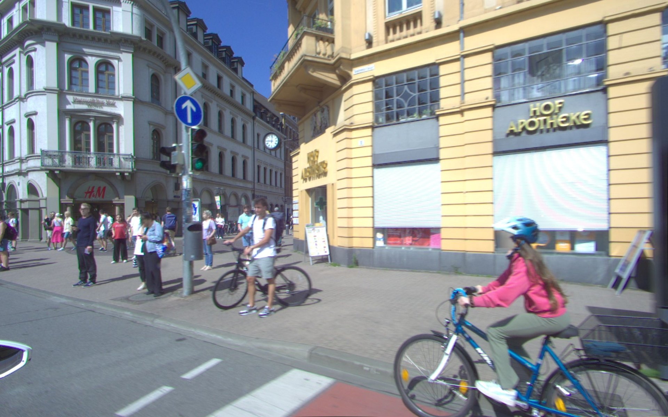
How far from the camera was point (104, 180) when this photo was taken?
2232 cm

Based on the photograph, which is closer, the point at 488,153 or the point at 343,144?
the point at 488,153

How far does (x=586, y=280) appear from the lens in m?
6.82

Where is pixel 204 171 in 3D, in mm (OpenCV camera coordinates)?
(-2564, -830, 6754)

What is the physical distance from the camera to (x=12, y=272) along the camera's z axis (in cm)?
1007

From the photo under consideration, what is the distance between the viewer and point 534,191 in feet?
24.4

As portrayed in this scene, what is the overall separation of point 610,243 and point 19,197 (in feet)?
102

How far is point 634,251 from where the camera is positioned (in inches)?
250

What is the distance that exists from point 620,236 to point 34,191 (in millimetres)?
29986

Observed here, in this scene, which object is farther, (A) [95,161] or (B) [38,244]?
(A) [95,161]

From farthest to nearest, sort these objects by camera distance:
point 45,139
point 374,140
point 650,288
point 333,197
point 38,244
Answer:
point 45,139
point 38,244
point 333,197
point 374,140
point 650,288

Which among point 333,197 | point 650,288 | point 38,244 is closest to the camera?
point 650,288

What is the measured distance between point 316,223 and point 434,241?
5276 mm

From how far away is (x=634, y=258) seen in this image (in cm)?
624

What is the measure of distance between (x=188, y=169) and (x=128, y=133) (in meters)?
19.9

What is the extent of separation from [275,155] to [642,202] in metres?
43.7

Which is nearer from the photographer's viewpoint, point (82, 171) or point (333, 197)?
point (333, 197)

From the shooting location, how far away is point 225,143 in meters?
34.1

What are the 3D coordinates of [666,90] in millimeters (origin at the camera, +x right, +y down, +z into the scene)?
(2836, -1023, 2919)

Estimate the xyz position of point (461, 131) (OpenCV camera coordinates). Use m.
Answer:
(3.04, -1.92, 8.17)

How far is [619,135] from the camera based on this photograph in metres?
6.61

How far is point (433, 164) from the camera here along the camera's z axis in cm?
864

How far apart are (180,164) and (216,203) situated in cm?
2669
